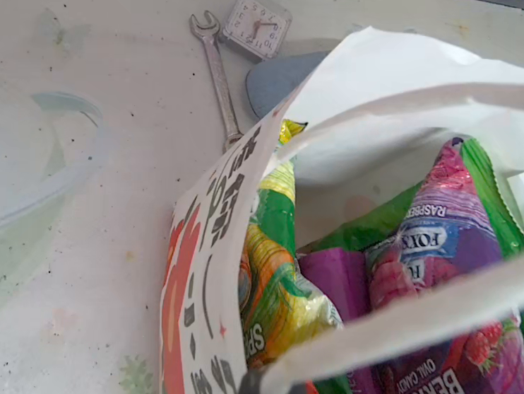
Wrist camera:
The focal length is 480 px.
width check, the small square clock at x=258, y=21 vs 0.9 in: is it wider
yes

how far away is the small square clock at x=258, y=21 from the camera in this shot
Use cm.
47.7

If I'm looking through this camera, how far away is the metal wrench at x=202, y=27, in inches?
18.5

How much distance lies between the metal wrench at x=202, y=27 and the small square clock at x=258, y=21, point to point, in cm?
5.6

